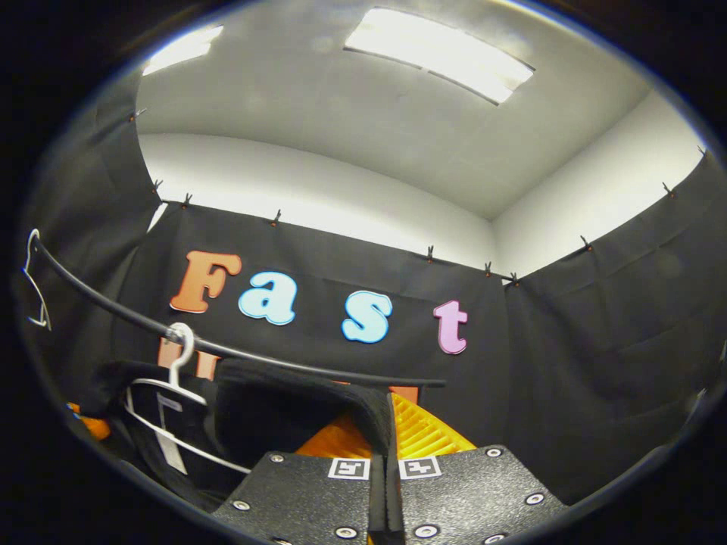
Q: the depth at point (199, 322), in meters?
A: Roughly 0.815 meters.
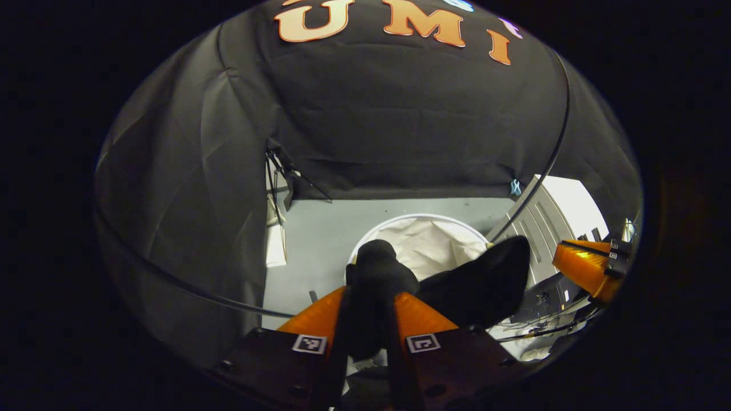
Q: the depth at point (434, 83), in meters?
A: Roughly 0.542 meters.
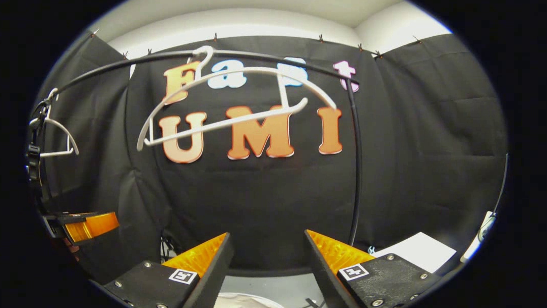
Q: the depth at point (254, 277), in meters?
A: Roughly 0.843 meters.
